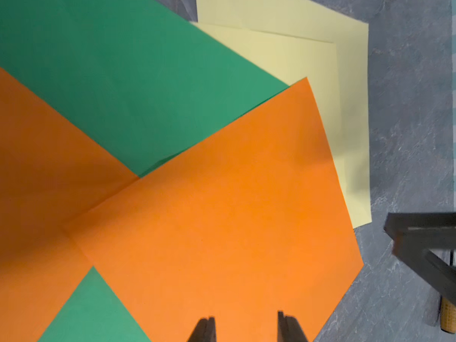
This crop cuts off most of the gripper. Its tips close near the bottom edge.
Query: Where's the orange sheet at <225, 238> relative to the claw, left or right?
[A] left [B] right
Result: [A]
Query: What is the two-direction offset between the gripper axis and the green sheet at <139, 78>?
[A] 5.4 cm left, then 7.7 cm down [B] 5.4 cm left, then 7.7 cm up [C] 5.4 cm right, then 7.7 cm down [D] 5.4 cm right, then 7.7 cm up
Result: [B]
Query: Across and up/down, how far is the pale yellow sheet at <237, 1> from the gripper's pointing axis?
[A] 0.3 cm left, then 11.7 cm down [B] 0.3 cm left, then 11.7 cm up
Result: [B]
